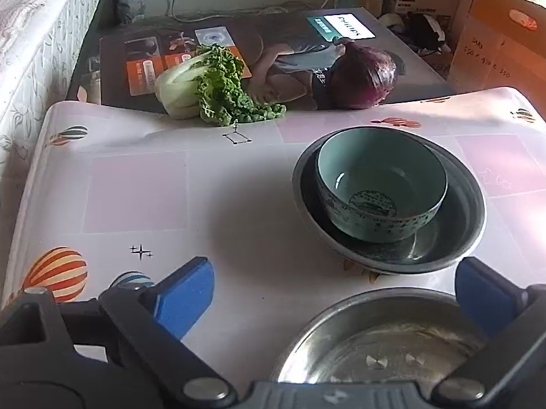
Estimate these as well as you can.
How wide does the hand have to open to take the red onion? Around 87 mm
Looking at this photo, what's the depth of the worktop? Around 385 mm
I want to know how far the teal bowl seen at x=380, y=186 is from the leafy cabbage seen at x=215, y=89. Around 240 mm
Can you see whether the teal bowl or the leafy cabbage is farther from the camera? The leafy cabbage
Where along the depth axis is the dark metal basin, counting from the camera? Around 350 mm
